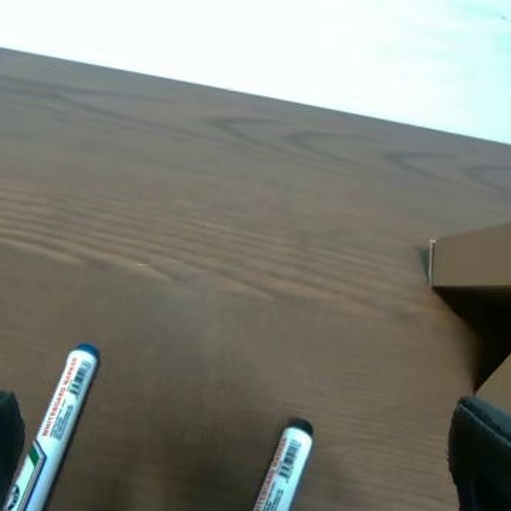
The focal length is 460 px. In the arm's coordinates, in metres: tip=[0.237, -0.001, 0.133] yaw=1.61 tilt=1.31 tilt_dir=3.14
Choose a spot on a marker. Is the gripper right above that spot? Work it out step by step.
Marker: pixel (53, 430)
Where the gripper would land: below the picture
Gap right in the picture: about -0.065 m
Gap up in the picture: about 0.061 m
Picture right, in the arm's axes = (cos(yaw), sin(yaw)) = (cos(1.61), sin(1.61)) = (-0.039, 0.999)
Picture up, in the arm's axes = (-sin(yaw), cos(yaw)) = (-0.999, -0.039)
Move = gap right * picture right + gap up * picture up = -0.065 * (-0.039, 0.999) + 0.061 * (-0.999, -0.039) = (-0.058, -0.067) m
New position = tip + move = (0.237, -0.001) + (-0.058, -0.067) = (0.179, -0.068) m
Distance to move = sqrt((-0.058)^2 + (-0.067)^2) = 0.089 m
Lined up (within 0.02 m)? 0.089 >= 0.02, so no
